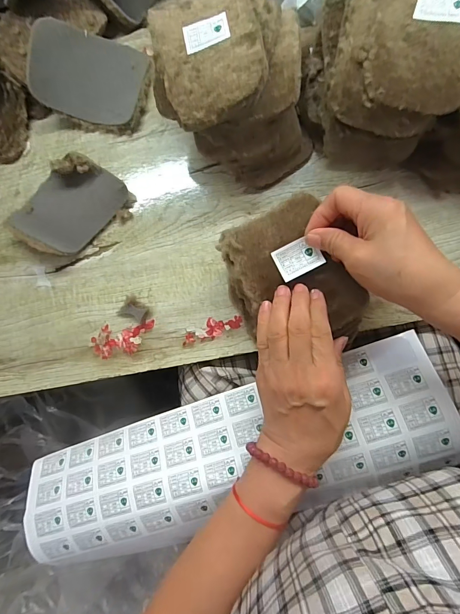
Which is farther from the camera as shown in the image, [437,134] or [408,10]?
[437,134]

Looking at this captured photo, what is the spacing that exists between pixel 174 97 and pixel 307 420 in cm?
29.8

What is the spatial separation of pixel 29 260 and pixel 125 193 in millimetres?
137

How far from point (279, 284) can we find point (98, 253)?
0.703 feet

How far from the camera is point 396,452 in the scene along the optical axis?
31.9 cm

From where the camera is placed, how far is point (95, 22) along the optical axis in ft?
1.30

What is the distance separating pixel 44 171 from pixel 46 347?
212 mm

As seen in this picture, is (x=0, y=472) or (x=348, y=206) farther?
(x=0, y=472)

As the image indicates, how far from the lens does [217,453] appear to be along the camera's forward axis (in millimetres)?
348

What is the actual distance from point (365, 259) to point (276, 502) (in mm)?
206

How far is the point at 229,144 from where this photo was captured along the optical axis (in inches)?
13.39

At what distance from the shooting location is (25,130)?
1.362 feet

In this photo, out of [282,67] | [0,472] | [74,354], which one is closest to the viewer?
[282,67]

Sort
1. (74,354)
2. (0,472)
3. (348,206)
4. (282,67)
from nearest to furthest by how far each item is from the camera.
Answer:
(348,206)
(282,67)
(74,354)
(0,472)

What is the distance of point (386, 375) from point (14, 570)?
2.160ft

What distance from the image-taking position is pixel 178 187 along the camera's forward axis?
0.39 metres

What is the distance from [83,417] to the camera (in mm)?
649

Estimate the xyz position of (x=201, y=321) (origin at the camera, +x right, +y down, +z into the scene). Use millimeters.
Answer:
(-31, 16, 365)

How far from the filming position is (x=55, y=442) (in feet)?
2.11

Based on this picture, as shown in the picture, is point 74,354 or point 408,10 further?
point 74,354

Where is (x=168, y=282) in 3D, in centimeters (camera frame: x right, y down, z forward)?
(-6.7, -2.7, 37.5)

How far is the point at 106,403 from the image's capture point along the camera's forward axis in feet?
2.15

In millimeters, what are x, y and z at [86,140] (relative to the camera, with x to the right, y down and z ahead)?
(-172, -200, 410)
